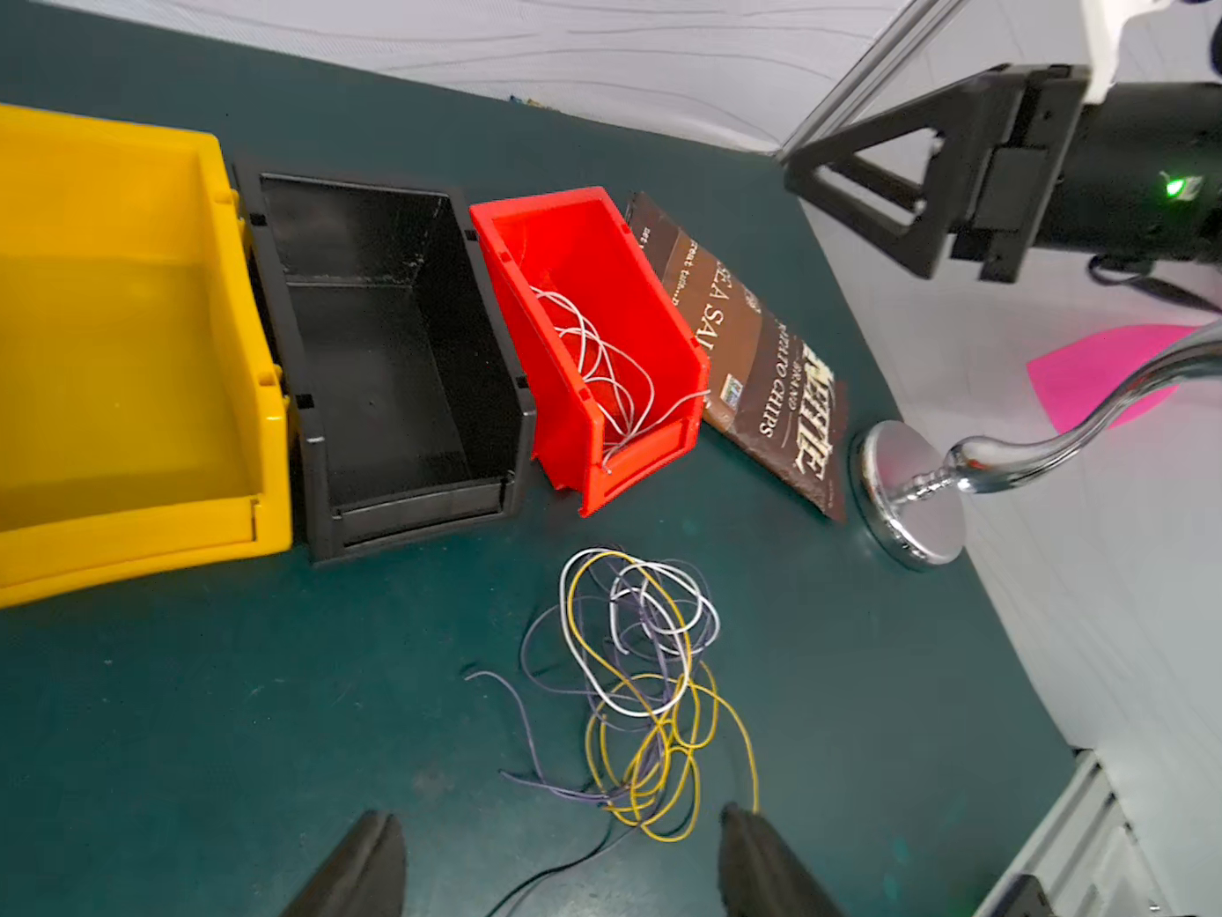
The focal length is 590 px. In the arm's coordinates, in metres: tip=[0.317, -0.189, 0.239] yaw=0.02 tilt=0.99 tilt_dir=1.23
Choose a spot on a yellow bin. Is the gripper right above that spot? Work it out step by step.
Yellow bin: at (75, 398)
Spot straight below the gripper: (330, 816)
Offset right in the picture ~ -0.143 m
Offset up in the picture ~ 0.169 m
Picture right, in the arm's axes = (cos(yaw), sin(yaw)) = (cos(0.02), sin(0.02)) = (1.000, 0.020)
Picture up, in the arm's axes = (-sin(yaw), cos(yaw)) = (-0.020, 1.000)
Move = offset right * picture right + offset up * picture up = -0.143 * (1.000, 0.020) + 0.169 * (-0.020, 1.000) = (-0.146, 0.166) m
Target = tip + move = (0.317, -0.189) + (-0.146, 0.166) = (0.171, -0.023) m
Length of the move = sqrt((-0.146)**2 + 0.166**2) = 0.221 m
Lined up (within 0.02 m)? 0.221 >= 0.02, so no
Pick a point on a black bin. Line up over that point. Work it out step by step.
Black bin: at (386, 332)
Spot straight below the gripper: (330, 816)
Offset right in the picture ~ -0.007 m (as if seen from straight overhead; perspective puts the point's pixel right of the landing spot)
Offset up in the picture ~ 0.258 m
Picture right, in the arm's axes = (cos(yaw), sin(yaw)) = (cos(0.02), sin(0.02)) = (1.000, 0.020)
Picture up, in the arm's axes = (-sin(yaw), cos(yaw)) = (-0.020, 1.000)
Move = offset right * picture right + offset up * picture up = -0.007 * (1.000, 0.020) + 0.258 * (-0.020, 1.000) = (-0.012, 0.258) m
Target = tip + move = (0.317, -0.189) + (-0.012, 0.258) = (0.305, 0.069) m
Length of the move = sqrt((-0.012)**2 + 0.258**2) = 0.258 m
Lined up to begin with (within 0.02 m)? 0.258 >= 0.02, so no
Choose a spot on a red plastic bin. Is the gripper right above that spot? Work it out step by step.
Red plastic bin: at (556, 240)
Spot straight below the gripper: (330, 816)
Offset right in the picture ~ 0.092 m
Offset up in the picture ~ 0.343 m
Picture right, in the arm's axes = (cos(yaw), sin(yaw)) = (cos(0.02), sin(0.02)) = (1.000, 0.020)
Picture up, in the arm's axes = (-sin(yaw), cos(yaw)) = (-0.020, 1.000)
Move = offset right * picture right + offset up * picture up = 0.092 * (1.000, 0.020) + 0.343 * (-0.020, 1.000) = (0.085, 0.345) m
Target = tip + move = (0.317, -0.189) + (0.085, 0.345) = (0.402, 0.156) m
Length of the move = sqrt(0.085**2 + 0.345**2) = 0.355 m
Lined up (within 0.02 m)? 0.355 >= 0.02, so no
